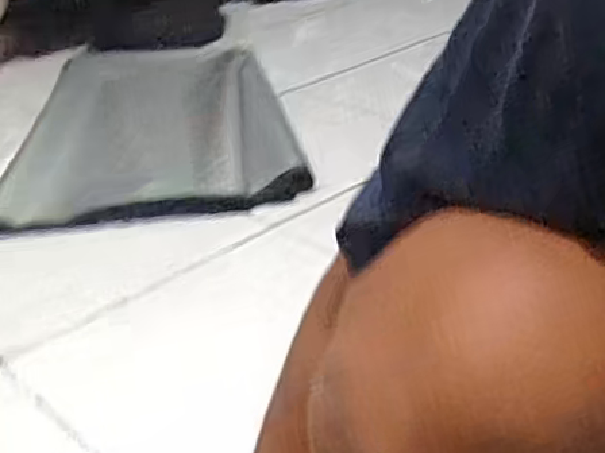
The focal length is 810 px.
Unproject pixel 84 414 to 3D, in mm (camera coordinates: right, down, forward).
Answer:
(-219, 189, 818)

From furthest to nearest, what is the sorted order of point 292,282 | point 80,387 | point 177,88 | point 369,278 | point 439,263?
1. point 177,88
2. point 292,282
3. point 80,387
4. point 369,278
5. point 439,263

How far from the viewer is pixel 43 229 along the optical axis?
3.599ft

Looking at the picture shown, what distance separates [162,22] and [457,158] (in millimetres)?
2300

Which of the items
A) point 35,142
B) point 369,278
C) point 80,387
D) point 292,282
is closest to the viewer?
point 369,278

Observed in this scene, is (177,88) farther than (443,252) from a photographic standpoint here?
Yes

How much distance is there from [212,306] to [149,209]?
0.765 feet

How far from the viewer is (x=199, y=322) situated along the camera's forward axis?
95.5 cm

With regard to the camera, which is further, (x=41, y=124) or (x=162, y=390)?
(x=41, y=124)

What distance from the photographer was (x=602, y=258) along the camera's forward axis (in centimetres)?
24.1

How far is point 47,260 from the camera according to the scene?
106.9cm

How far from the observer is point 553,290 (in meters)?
0.244

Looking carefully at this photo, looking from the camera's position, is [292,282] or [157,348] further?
[292,282]

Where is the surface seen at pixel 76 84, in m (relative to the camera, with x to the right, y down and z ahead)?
(-0.437, -0.275, 1.571)

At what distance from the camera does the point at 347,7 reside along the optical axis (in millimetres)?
2203

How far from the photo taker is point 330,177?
4.024ft

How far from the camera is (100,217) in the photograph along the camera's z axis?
3.725 ft

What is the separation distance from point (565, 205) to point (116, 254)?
0.872m

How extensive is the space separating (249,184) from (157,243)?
16.8cm

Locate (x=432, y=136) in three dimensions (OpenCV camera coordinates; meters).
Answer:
(0.046, -0.032, 0.285)

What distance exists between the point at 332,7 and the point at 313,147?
3.307ft

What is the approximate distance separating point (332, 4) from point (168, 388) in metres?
1.523

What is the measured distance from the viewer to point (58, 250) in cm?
107.9
